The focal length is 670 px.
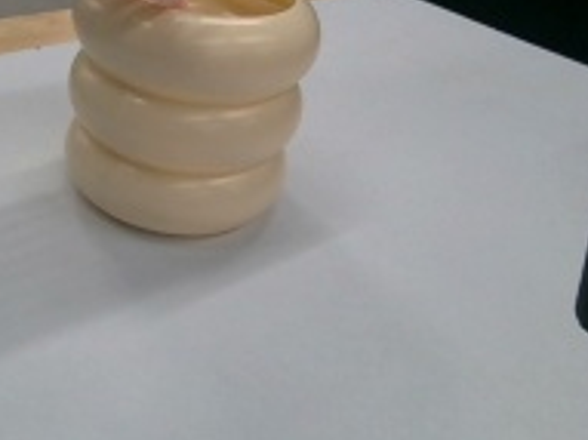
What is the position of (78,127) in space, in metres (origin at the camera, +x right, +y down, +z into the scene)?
(-0.095, -0.040, 0.282)

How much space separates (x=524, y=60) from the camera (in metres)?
0.564

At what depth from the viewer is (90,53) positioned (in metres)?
0.250

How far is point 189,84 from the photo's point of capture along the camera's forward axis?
24.1 cm

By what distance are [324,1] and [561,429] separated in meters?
0.439

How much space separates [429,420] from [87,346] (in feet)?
0.397

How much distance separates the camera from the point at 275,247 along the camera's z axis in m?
0.302

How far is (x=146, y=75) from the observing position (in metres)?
0.240

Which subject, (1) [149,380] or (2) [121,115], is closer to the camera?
(1) [149,380]

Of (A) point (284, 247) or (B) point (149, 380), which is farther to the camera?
(A) point (284, 247)

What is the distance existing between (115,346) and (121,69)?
0.102m

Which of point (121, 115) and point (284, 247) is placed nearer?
point (121, 115)

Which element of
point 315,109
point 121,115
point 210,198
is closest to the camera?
point 121,115

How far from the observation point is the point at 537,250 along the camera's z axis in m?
0.347

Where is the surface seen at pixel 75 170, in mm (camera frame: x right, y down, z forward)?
(-96, -21, 284)

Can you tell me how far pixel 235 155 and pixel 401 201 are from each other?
118 mm

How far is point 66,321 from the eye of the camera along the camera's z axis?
0.777 feet

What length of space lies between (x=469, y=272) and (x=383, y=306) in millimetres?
54

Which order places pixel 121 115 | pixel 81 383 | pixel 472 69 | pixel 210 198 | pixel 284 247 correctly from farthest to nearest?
pixel 472 69 → pixel 284 247 → pixel 210 198 → pixel 121 115 → pixel 81 383

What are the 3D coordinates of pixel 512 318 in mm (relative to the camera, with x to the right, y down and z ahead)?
(89, 40, 300)

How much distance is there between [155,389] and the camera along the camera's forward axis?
224 mm

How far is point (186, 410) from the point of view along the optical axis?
22.1 cm

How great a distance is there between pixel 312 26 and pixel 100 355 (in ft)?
0.495
